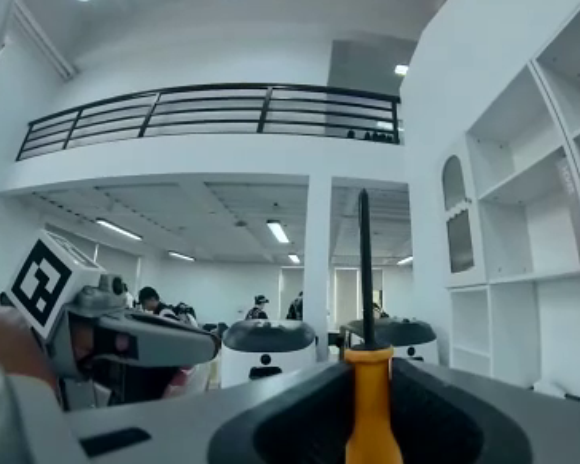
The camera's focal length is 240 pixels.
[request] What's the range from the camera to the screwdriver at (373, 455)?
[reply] 0.08 m
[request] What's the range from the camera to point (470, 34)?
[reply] 0.94 m
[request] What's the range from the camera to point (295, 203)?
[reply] 3.31 m
